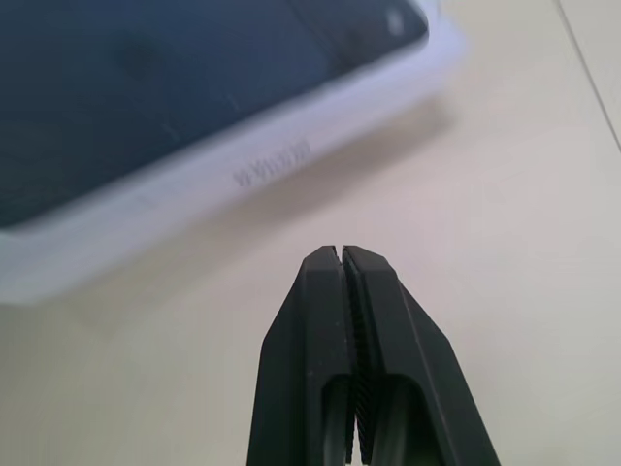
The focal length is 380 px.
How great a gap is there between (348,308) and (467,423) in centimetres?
2.6

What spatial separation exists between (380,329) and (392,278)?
14 millimetres

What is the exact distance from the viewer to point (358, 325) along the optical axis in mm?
69

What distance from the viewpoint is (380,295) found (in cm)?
7.0

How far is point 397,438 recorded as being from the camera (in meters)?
0.063

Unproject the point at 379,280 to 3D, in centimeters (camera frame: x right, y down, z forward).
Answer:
(1.4, 0.9, 7.4)

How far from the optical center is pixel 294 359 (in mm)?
64

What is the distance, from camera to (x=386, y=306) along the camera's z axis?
0.223 feet

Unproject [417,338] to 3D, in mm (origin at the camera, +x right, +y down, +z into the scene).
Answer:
(19, 18, 65)

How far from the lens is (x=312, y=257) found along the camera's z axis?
0.085 metres

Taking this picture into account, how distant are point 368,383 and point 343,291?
0.018m

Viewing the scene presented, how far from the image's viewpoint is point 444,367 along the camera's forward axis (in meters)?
0.063

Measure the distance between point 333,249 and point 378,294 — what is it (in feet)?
0.086

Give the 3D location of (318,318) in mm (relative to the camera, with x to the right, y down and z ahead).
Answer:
(2, 15, 66)

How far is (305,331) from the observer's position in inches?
2.55

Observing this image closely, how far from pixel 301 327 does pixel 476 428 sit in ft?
0.101

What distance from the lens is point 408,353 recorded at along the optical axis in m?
0.061
